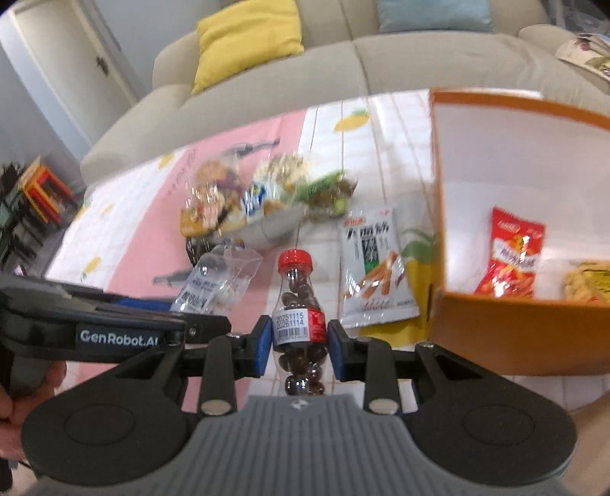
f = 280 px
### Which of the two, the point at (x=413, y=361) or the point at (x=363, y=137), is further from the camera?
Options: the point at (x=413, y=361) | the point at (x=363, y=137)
the point at (x=363, y=137)

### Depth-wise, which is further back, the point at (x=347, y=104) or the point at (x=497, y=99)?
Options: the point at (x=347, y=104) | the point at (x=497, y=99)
the point at (x=347, y=104)

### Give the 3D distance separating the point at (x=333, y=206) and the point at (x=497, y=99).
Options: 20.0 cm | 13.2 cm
20.0 cm

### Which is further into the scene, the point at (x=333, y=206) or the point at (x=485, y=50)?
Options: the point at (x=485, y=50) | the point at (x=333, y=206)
the point at (x=485, y=50)

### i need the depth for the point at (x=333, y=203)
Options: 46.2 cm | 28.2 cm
28.2 cm

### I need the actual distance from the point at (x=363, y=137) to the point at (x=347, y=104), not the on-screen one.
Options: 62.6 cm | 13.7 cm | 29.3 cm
13.7 cm

